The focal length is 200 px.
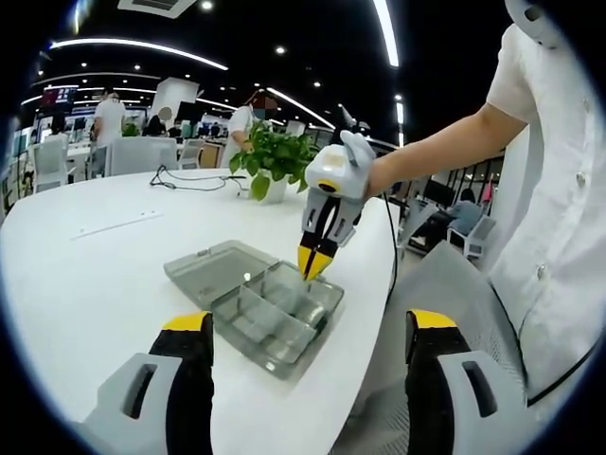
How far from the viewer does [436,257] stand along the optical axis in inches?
12.81

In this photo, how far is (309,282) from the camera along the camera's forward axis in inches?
12.25

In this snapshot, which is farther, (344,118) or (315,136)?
(315,136)

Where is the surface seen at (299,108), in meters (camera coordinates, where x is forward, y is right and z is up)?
(4.920, -0.212, 3.307)

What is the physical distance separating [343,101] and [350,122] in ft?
9.759

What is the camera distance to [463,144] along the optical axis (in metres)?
0.225

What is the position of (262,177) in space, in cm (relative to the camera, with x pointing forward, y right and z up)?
(68.1, -15.7, 17.2)

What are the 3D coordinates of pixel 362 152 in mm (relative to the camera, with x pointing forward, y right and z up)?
(204, 61, 82)

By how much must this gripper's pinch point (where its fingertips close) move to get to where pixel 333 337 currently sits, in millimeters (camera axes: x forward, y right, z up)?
(135, 34, -100)

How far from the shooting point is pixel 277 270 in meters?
0.318

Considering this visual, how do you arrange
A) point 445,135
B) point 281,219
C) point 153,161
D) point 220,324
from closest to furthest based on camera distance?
point 220,324 → point 445,135 → point 281,219 → point 153,161

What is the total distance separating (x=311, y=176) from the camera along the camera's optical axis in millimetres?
227

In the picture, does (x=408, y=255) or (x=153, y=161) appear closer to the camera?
(x=153, y=161)

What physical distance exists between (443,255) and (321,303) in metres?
0.245

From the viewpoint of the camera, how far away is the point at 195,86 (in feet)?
12.376

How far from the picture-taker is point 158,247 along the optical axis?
1.038 feet

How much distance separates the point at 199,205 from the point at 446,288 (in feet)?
2.201

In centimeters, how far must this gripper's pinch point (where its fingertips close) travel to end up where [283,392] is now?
12.9

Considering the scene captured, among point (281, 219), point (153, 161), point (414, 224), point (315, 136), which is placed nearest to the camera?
point (281, 219)

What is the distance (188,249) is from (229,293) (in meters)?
0.188

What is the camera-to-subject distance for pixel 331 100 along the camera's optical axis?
439.5 centimetres

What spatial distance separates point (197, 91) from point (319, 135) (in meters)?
3.757

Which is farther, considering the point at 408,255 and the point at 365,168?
the point at 408,255

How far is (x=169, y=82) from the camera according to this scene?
3118 millimetres

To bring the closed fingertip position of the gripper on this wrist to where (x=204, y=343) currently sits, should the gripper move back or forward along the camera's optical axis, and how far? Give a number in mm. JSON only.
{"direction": "back", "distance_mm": 42}

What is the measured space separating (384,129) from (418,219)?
14.827ft

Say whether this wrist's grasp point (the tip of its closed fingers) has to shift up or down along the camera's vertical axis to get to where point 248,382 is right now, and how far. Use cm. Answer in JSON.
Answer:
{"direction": "down", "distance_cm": 10.8}
